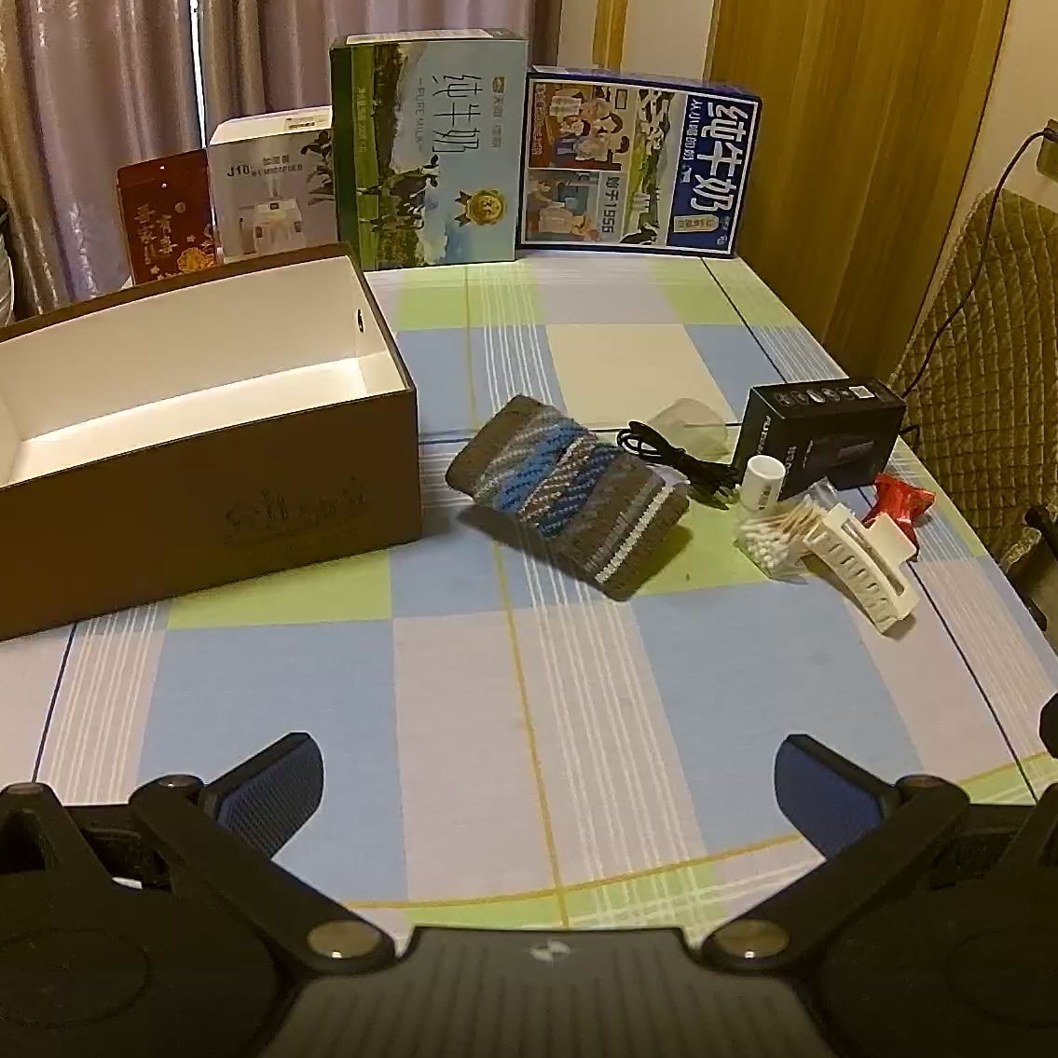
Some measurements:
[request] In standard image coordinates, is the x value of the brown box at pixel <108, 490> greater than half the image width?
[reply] no
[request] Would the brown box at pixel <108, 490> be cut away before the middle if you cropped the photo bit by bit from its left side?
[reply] yes
